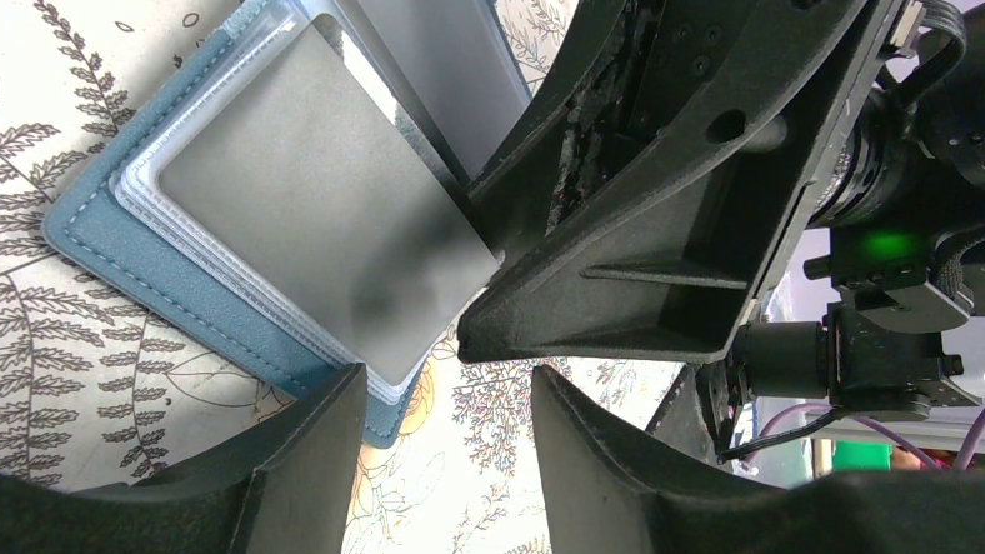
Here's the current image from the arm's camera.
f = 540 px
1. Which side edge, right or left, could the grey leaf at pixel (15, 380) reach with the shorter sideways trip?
Left.
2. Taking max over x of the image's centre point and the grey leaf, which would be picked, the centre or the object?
The centre.
